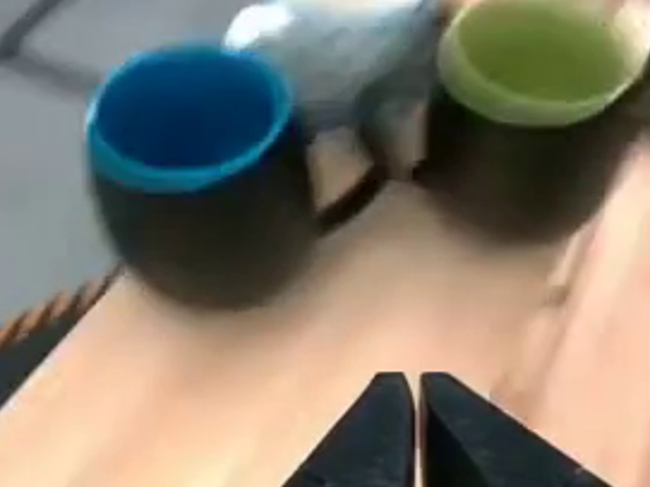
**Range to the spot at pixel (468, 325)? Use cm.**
Approximately 39.1cm

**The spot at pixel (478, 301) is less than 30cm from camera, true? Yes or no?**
No

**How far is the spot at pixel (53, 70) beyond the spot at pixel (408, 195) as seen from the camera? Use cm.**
Approximately 142.0cm

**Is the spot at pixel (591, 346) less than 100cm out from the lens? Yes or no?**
Yes

